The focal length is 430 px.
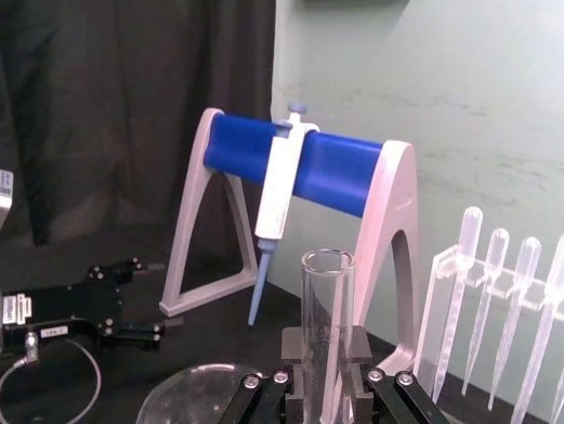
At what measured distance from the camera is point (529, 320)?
70.4 cm

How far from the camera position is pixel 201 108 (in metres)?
0.880

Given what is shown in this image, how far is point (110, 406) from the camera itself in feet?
1.418

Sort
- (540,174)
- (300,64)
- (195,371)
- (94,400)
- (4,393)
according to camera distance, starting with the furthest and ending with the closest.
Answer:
(300,64), (540,174), (4,393), (94,400), (195,371)

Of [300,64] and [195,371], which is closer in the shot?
[195,371]

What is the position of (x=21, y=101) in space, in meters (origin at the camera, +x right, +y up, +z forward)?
(-0.418, 0.178, 0.683)

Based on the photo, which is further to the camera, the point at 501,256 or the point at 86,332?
the point at 86,332

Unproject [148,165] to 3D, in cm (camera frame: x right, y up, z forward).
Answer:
(-27.0, 9.5, 86.9)

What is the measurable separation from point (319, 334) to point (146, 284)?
1.851ft

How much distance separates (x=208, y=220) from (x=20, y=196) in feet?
1.260

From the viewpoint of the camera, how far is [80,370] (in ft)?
1.560

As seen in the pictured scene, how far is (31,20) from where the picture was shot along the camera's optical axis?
0.661 meters

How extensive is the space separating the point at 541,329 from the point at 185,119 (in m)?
0.736

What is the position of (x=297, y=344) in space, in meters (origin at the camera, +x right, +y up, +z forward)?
(0.005, -0.045, 0.148)

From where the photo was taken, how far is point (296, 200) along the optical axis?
100.7 cm

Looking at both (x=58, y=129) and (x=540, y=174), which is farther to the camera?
(x=58, y=129)

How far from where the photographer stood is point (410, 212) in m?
0.397

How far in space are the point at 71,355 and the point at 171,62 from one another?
0.558 m

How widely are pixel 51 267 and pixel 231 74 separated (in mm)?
494

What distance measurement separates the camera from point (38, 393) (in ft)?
1.444

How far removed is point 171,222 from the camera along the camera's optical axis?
2.992 ft

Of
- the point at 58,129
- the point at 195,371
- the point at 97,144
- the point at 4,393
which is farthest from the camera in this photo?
the point at 97,144

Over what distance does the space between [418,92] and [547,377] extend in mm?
531
